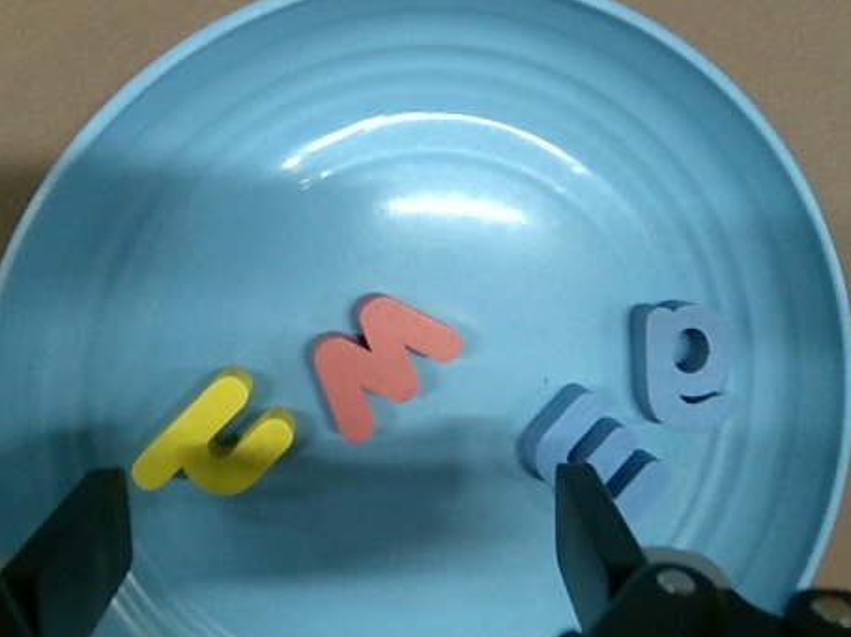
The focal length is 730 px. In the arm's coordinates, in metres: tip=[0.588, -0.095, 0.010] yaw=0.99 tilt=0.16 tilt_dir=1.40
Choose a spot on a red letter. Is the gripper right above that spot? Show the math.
Red letter: at (384, 363)
Spot straight below the gripper: (339, 456)
Error right in the image: about 0.011 m
Error up in the image: about 0.024 m
Image right, in the arm's axes = (cos(yaw), sin(yaw)) = (cos(0.99), sin(0.99)) = (0.549, 0.836)
Image up, in the arm's axes = (-sin(yaw), cos(yaw)) = (-0.836, 0.549)
Move = error right * image right + error up * image up = 0.011 * (0.549, 0.836) + 0.024 * (-0.836, 0.549) = (-0.014, 0.022) m
Target = tip + move = (0.588, -0.095) + (-0.014, 0.022) = (0.574, -0.073) m
Distance to move = sqrt((-0.014)^2 + 0.022^2) = 0.026 m
Lined up (within 0.02 m)? 0.026 >= 0.02, so no
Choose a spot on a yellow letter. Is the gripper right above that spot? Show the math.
Yellow letter: at (189, 438)
Spot straight below the gripper: (339, 456)
Error right in the image: about -0.033 m
Error up in the image: about 0.009 m
Image right, in the arm's axes = (cos(yaw), sin(yaw)) = (cos(0.99), sin(0.99)) = (0.549, 0.836)
Image up, in the arm's axes = (-sin(yaw), cos(yaw)) = (-0.836, 0.549)
Move = error right * image right + error up * image up = -0.033 * (0.549, 0.836) + 0.009 * (-0.836, 0.549) = (-0.026, -0.023) m
Target = tip + move = (0.588, -0.095) + (-0.026, -0.023) = (0.562, -0.118) m
Distance to move = sqrt((-0.026)^2 + (-0.023)^2) = 0.035 m
Lined up (within 0.02 m)? 0.035 >= 0.02, so no
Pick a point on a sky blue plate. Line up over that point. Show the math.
Sky blue plate: at (406, 98)
Spot straight below the gripper: (339, 456)
Error right in the image: about 0.017 m
Error up in the image: about 0.085 m
Image right, in the arm's axes = (cos(yaw), sin(yaw)) = (cos(0.99), sin(0.99)) = (0.549, 0.836)
Image up, in the arm's axes = (-sin(yaw), cos(yaw)) = (-0.836, 0.549)
Move = error right * image right + error up * image up = 0.017 * (0.549, 0.836) + 0.085 * (-0.836, 0.549) = (-0.062, 0.061) m
Target = tip + move = (0.588, -0.095) + (-0.062, 0.061) = (0.526, -0.034) m
Distance to move = sqrt((-0.062)^2 + 0.061^2) = 0.087 m
Already lined up (within 0.02 m)? 0.087 >= 0.02, so no
